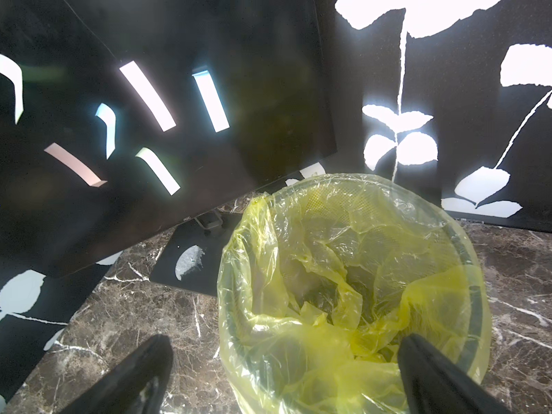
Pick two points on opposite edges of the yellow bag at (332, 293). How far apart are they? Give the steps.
Actual size ≈ 23.6 cm
Edge pixels: (218, 297), (484, 290)
Apparent size = √((484 - 218)² + (297 - 290)²) = 266 px
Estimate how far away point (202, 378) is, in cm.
44.5
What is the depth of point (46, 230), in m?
0.387
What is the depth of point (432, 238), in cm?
24.1
